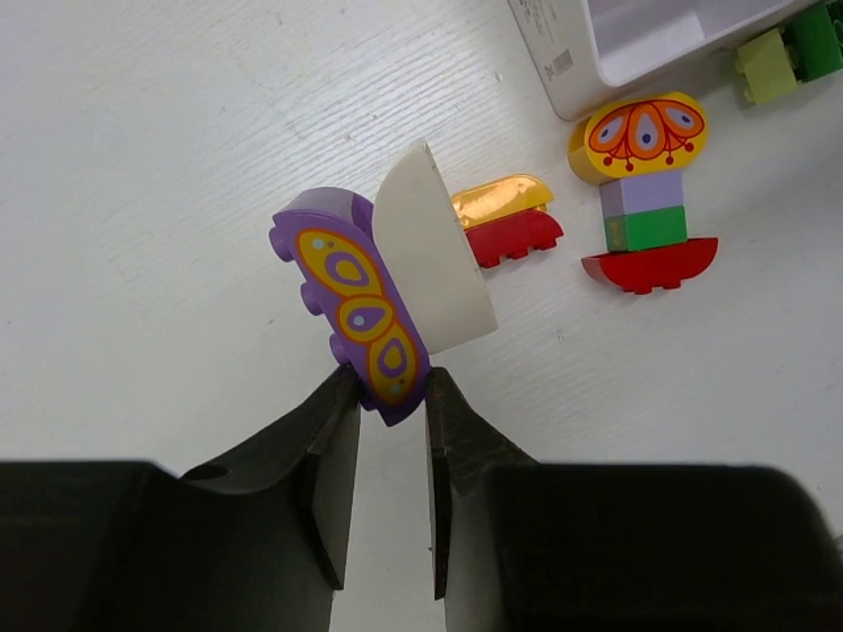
Operator: After a horizontal flip of this frame, like a selfie preview, where would the green lego at (761, 62) appear: right or left?
Robot: left
Operator: Reading the picture as a north-up map, is the green brick at (639, 231) further north than the green lego at (761, 62)?
Robot: no
